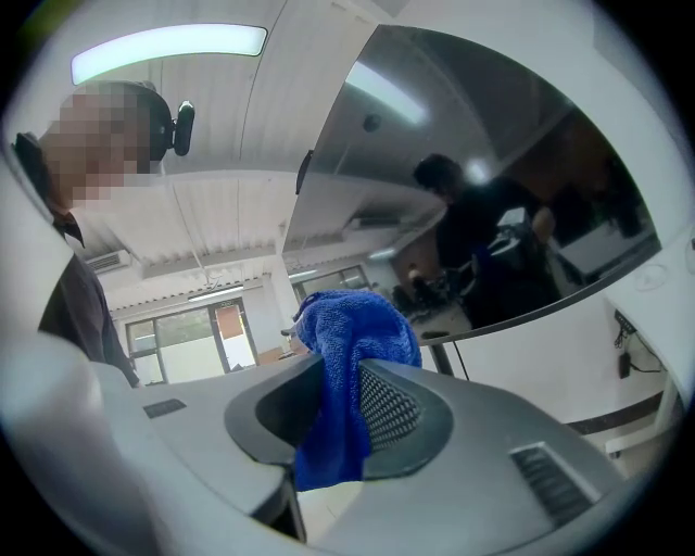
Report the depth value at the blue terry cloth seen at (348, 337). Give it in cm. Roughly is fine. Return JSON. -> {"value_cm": 10}
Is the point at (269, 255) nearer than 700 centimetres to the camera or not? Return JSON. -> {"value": true}
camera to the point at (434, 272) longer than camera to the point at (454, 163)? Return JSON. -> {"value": true}
